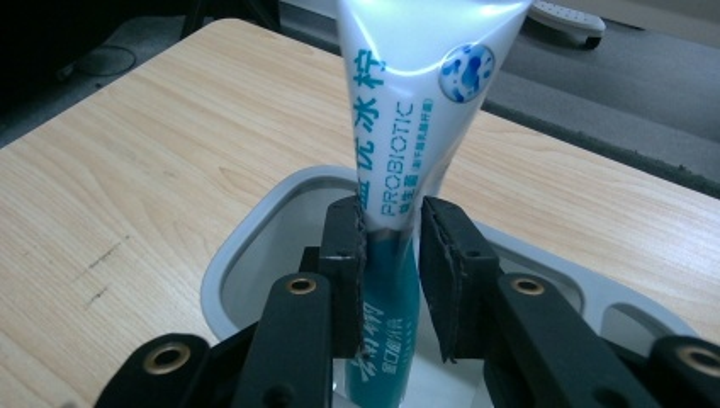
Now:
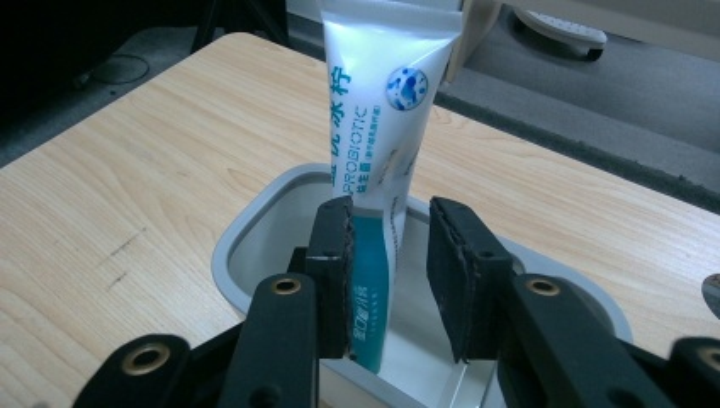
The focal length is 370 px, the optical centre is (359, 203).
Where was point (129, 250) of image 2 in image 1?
[111, 261]
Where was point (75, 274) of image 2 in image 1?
[48, 290]
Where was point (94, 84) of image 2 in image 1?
[78, 76]
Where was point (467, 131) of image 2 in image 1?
[479, 124]
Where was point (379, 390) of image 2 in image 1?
out of view
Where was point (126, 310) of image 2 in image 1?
[107, 330]
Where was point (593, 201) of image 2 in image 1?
[617, 198]
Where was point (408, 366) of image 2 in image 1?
[426, 388]
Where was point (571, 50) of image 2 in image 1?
[568, 38]
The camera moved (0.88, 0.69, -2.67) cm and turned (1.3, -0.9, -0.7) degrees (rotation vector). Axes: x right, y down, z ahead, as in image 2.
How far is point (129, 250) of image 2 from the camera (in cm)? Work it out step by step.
In image 1: (111, 261)
Lens distortion: small
With the camera's turn undone = (111, 261) rotated by (-1.3, 0.9, 0.7) degrees = (118, 266)
Shift in y = 266 - 250 = 16 px
Pixels from centre = 266 - 203 = 63 px
Depth = (focal length * move down - pixels from centre * move ahead) / shift = (370 * 0.69 - 63 * (-2.67)) / 16 = (255.3 - (-168.21)) / 16 = 423.51 / 16 = 26.5 cm
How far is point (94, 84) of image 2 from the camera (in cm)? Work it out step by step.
In image 1: (78, 76)
Lens distortion: small
With the camera's turn undone = (78, 76) rotated by (-1.3, 0.9, 0.7) degrees = (91, 83)
Shift in x = 91 - 94 = -3 px, too small to triangulate
Estimated depth ≈ 137.2 cm
